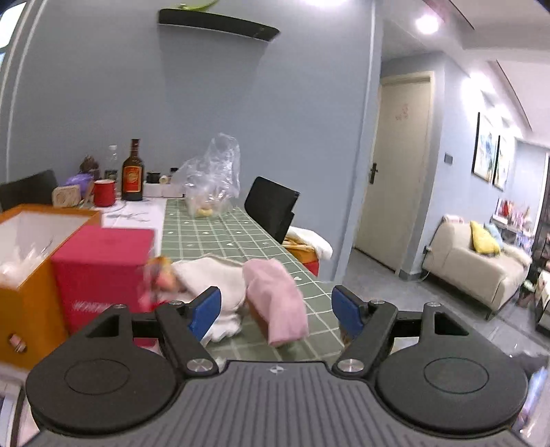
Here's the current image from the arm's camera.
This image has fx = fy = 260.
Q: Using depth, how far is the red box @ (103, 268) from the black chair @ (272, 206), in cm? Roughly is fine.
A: ~71cm
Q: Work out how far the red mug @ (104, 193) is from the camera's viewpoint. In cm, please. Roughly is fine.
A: Maybe 75cm.
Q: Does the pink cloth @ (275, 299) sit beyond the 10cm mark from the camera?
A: Yep
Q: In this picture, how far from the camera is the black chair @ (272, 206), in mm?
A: Depth: 895mm.
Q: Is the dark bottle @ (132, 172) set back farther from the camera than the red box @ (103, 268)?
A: Yep
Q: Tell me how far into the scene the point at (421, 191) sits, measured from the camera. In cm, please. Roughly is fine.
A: The depth is 216cm.
